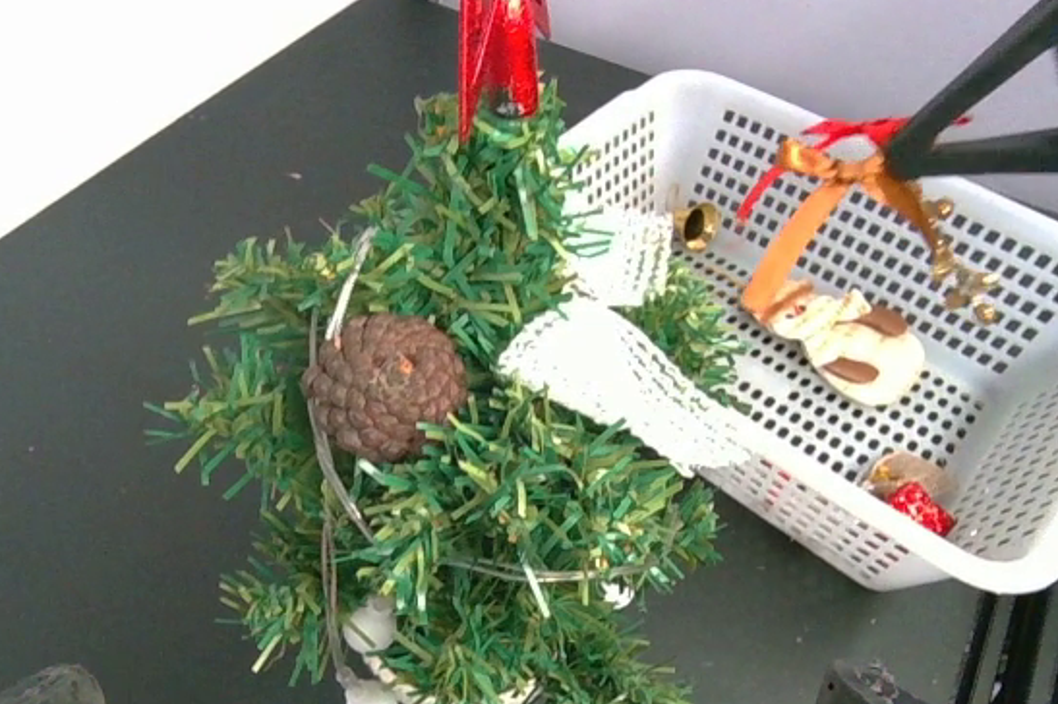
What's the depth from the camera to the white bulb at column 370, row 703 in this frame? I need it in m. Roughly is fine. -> 0.22 meters.
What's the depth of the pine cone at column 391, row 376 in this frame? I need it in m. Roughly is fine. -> 0.18 meters.
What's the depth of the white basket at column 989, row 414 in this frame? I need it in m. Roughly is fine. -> 0.49 meters.
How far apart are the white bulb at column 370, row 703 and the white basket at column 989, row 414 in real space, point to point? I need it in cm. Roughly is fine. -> 47 centimeters.
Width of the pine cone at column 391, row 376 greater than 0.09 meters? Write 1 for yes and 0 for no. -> 0
